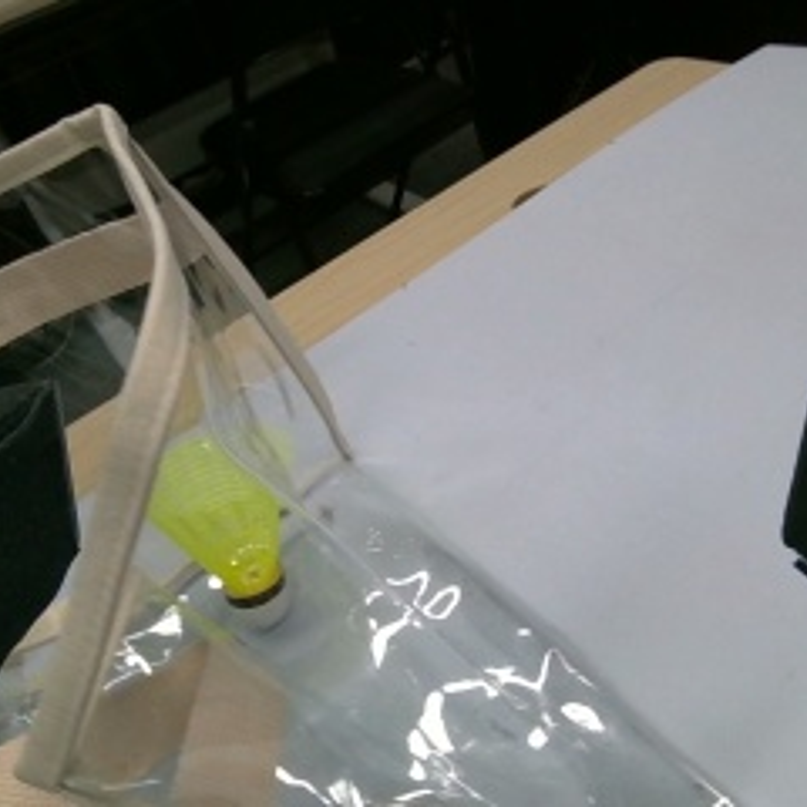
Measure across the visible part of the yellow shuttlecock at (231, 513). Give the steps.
Real span ≈ 4.0 cm
Endpoints: (190, 554), (263, 484)
Span in the image = √((263 - 190)² + (554 - 484)²) = 101 px
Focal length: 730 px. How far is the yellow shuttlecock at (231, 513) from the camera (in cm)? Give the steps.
Depth = focal length · real span / span in the image = 730 · 4.0 / 101 = 28.9 cm
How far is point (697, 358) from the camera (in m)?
0.368
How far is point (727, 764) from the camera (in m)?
0.238
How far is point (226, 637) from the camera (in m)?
0.310
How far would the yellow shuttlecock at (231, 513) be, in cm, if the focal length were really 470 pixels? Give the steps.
Depth = focal length · real span / span in the image = 470 · 4.0 / 101 = 18.6 cm
